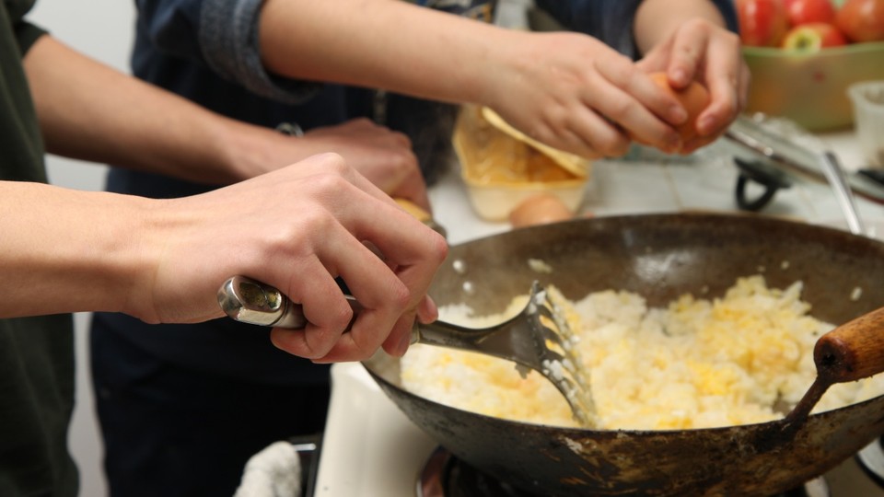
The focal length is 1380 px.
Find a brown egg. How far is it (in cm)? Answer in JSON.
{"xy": [688, 100], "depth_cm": 105.5}
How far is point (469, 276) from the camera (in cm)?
104.1
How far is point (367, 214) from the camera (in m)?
0.777
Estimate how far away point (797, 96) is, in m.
1.489
